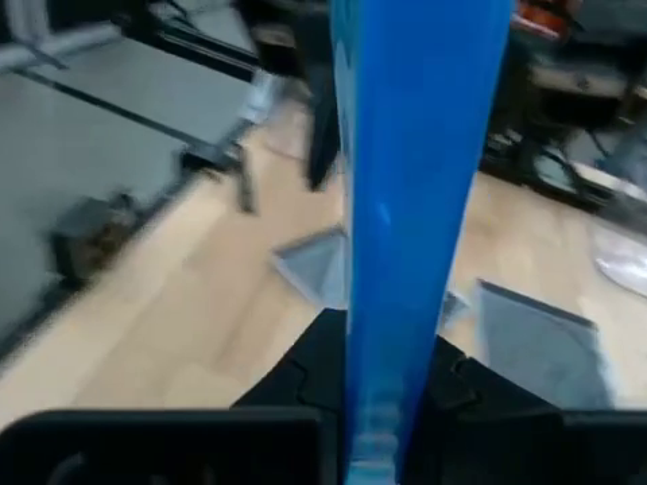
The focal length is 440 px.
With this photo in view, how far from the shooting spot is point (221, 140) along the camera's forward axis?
51.3 cm

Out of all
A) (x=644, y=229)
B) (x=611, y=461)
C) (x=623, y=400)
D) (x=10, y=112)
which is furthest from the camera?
(x=10, y=112)

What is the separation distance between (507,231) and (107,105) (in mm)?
2054

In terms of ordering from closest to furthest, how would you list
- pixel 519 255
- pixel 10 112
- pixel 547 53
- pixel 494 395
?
pixel 494 395 → pixel 547 53 → pixel 519 255 → pixel 10 112

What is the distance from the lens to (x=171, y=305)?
32.4cm

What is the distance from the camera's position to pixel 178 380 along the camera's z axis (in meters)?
0.283

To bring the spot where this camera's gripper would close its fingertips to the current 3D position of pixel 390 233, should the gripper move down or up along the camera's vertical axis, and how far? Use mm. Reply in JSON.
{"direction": "up", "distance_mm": 20}

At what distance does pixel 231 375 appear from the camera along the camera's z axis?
11.62 inches

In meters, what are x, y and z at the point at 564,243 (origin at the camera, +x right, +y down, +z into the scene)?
(0.302, 0.001, 0.548)

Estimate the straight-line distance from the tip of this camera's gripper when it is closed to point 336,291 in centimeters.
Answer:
26.9

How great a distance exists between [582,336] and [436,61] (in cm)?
45.6

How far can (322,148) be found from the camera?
0.180 m

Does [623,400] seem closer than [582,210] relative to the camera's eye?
Yes

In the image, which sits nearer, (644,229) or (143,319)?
(143,319)

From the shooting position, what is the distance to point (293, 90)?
22.17 inches

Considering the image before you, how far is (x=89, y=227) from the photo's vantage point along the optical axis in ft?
0.958

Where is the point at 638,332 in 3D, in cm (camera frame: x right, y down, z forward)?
(32.6, 9.3, 45.2)

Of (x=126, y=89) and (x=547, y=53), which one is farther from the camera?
(x=126, y=89)

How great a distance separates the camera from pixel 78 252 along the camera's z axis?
0.950 feet

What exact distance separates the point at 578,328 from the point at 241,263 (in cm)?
32.8

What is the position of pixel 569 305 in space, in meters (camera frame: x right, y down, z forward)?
(0.256, 0.065, 0.454)

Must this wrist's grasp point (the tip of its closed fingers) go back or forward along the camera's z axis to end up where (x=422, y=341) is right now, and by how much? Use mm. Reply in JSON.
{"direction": "back", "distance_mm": 51}

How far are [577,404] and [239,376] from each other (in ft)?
0.894

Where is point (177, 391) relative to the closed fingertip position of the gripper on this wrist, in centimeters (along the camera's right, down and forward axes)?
(-10.3, 7.6, 16.8)

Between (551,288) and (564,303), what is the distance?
0.82 inches

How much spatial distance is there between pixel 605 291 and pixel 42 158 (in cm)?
187.2

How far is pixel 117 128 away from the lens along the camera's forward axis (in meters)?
1.946
